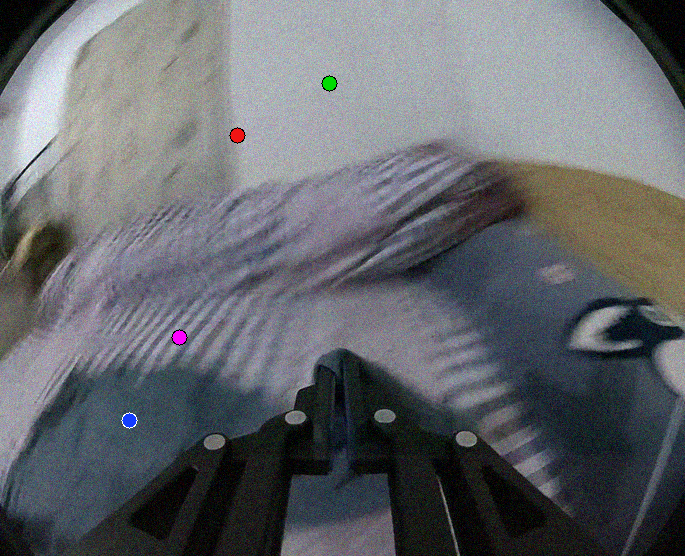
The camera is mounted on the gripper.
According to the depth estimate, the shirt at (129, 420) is twenty-eight centimetres from the camera.
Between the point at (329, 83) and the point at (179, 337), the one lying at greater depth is the point at (329, 83).
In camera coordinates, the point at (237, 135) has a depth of ninety centimetres.
